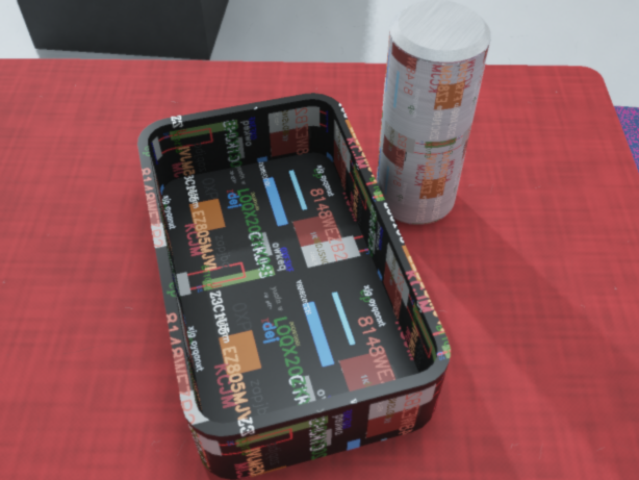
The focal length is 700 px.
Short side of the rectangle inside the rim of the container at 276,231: 12 cm
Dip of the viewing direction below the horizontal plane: 51 deg
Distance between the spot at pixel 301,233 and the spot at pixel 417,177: 8 cm
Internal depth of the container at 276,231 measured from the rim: 5 cm
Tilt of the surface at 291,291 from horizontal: 0 deg
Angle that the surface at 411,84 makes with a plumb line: 0 deg
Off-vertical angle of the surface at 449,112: 0 deg
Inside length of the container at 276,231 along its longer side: 20 cm
